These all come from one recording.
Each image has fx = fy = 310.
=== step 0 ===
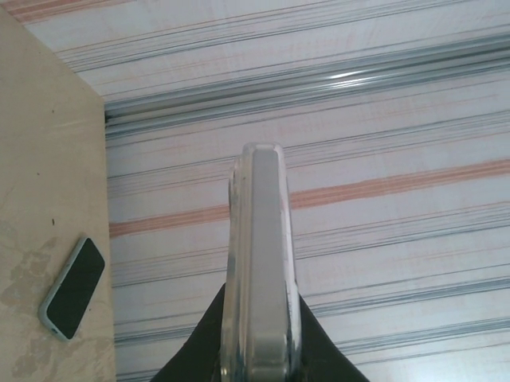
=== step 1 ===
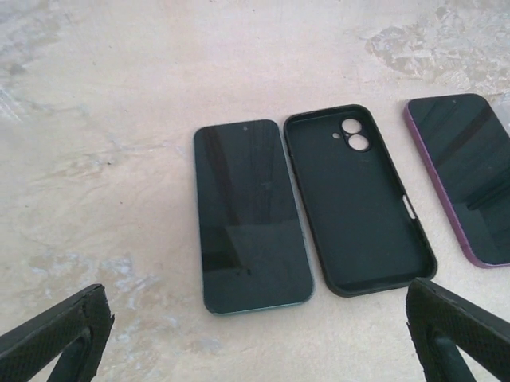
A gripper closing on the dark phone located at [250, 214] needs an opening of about 0.068 m.
